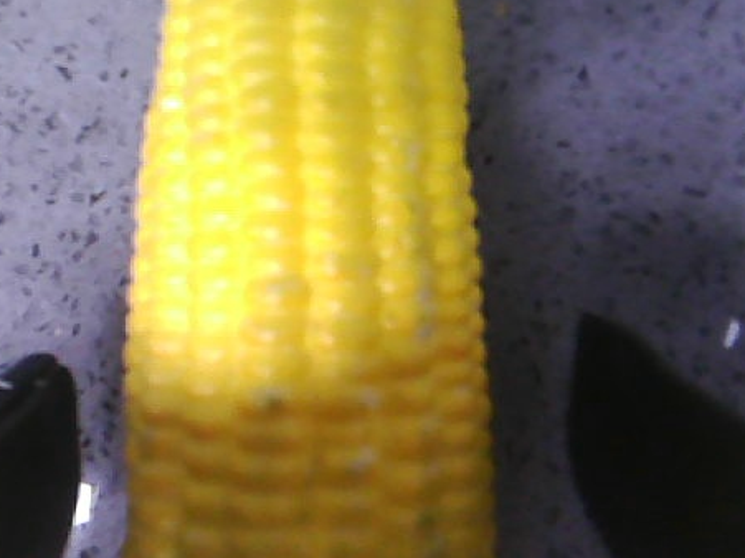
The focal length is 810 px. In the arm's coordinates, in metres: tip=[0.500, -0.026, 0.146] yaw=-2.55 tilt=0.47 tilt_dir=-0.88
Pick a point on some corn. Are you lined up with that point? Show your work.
Corn: at (309, 410)
Going straight down, the gripper lands at: (334, 408)
Gap right in the picture ≈ -0.001 m
Gap up in the picture ≈ 0.003 m
Picture right, in the arm's axes = (cos(yaw), sin(yaw)) = (cos(-2.55), sin(-2.55)) = (-0.830, -0.558)
Picture up, in the arm's axes = (-sin(yaw), cos(yaw)) = (0.558, -0.830)
Move = gap right × picture right + gap up × picture up = -0.001 × (-0.830, -0.558) + 0.003 × (0.558, -0.830) = (0.003, -0.002) m
Goal = tip + move = (0.500, -0.026) + (0.003, -0.002) = (0.503, -0.028) m
Length of the move = √(0.003² + (-0.002)²) = 0.004 m
Lined up (within 0.02 m)? 0.004 < 0.02, so yes
